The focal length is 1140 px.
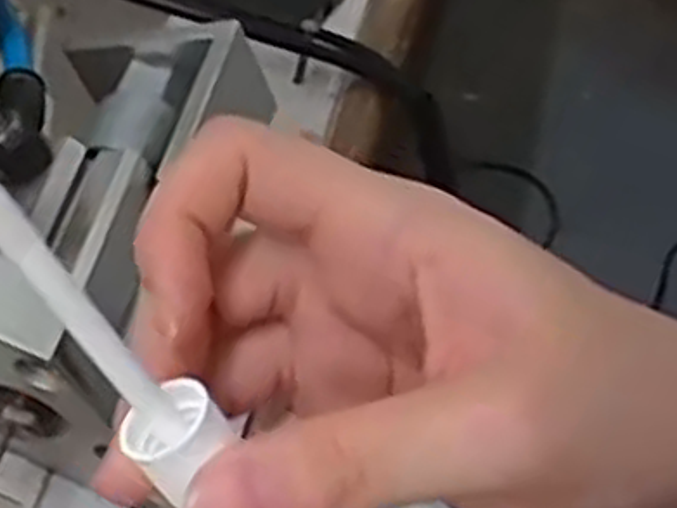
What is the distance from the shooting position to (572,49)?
1445mm

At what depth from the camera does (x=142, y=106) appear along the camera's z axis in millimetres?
331

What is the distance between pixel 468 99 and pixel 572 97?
0.124m

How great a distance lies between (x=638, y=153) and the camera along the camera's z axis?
1.520 m

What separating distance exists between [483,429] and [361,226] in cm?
4.4

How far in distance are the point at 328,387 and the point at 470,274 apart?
45 millimetres

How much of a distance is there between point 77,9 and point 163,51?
141mm

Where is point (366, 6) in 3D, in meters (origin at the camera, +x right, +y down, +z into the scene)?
(0.010, -0.099, 0.462)

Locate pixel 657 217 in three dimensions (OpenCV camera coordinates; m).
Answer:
(0.388, -0.048, 1.551)

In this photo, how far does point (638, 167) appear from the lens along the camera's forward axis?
1.530 meters

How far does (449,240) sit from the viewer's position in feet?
0.738

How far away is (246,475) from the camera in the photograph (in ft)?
0.668

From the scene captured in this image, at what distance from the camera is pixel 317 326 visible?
244mm

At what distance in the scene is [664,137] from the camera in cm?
152.6

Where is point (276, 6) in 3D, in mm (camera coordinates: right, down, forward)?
(-26, -102, 469)

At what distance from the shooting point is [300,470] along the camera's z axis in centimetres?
20.4

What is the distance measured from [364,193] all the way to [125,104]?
131mm
